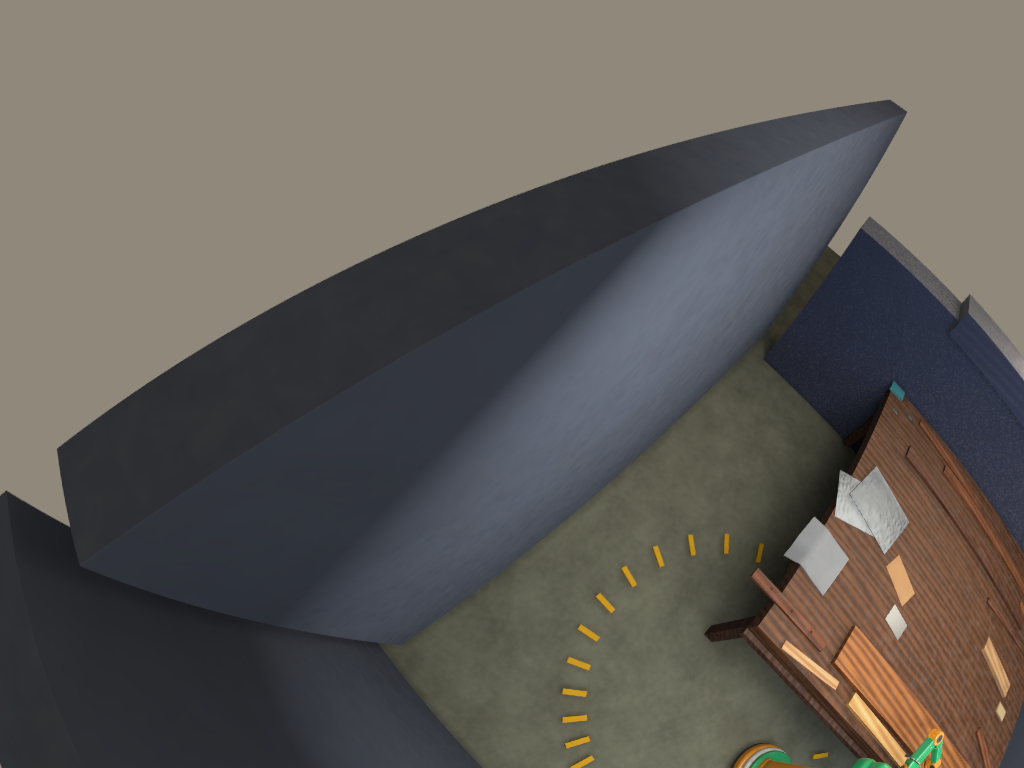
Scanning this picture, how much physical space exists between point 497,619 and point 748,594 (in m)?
1.654

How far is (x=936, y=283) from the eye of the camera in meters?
2.236

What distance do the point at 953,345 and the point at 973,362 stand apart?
7.93 inches

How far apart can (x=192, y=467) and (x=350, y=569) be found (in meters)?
0.504

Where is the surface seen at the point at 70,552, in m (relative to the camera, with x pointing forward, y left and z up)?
(0.370, 0.562, -0.214)

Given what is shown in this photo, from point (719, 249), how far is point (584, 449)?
756mm

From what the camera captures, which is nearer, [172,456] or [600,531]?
[172,456]

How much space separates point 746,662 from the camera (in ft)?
7.604

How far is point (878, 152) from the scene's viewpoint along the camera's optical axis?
75.70 inches

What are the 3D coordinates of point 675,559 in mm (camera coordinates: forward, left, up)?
(2693, -1044, -1121)

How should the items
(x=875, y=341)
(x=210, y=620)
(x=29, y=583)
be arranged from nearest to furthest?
(x=29, y=583)
(x=210, y=620)
(x=875, y=341)

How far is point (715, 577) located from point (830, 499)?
4.244 feet

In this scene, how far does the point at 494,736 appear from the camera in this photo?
6.683 feet

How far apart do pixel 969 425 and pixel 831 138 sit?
2.880 meters

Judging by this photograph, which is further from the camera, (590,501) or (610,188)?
(590,501)

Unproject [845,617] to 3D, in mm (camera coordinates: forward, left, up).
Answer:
(1769, -1746, -1222)

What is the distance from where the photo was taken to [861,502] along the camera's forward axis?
2124 millimetres

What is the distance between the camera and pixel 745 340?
2832mm

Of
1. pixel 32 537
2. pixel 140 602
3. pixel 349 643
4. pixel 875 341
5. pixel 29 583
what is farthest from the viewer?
pixel 875 341

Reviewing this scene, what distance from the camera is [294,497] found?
0.476 m

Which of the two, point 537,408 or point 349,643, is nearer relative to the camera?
point 537,408

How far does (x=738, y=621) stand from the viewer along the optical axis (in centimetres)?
215.0

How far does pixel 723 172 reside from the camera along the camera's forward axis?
0.727 meters
